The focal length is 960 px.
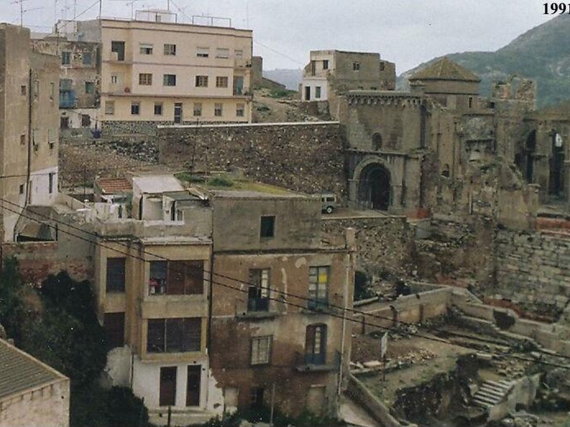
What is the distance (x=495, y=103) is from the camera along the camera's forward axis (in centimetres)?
6071

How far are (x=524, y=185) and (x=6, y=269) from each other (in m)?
29.2

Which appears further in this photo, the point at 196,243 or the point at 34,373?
the point at 196,243

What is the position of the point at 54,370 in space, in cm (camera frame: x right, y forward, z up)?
(-560, 2324, -382)

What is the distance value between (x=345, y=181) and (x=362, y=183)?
3.16 ft

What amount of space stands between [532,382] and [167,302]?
1661cm

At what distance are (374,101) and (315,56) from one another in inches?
571

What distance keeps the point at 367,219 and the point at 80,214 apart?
20.7 meters

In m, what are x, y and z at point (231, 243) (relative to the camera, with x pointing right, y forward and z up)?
(-1.67, 29.97, -0.93)

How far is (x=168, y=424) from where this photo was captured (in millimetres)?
28824

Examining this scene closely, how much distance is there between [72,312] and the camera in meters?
29.0

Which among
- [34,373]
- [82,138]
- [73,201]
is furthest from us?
[82,138]

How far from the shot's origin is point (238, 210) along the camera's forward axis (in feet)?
98.5

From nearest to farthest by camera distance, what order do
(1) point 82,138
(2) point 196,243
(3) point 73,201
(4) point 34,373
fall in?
(4) point 34,373, (2) point 196,243, (3) point 73,201, (1) point 82,138

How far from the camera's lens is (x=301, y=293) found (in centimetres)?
3078

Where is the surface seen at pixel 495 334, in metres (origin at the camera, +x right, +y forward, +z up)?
(9.36, 42.47, -5.39)

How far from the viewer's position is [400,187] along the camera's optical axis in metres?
51.4

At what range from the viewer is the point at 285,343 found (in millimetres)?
30656

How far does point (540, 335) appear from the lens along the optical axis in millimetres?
41965

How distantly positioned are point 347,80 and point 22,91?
113 feet

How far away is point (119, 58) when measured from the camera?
50121mm

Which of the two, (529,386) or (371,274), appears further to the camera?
(371,274)

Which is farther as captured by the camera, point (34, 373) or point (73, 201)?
point (73, 201)
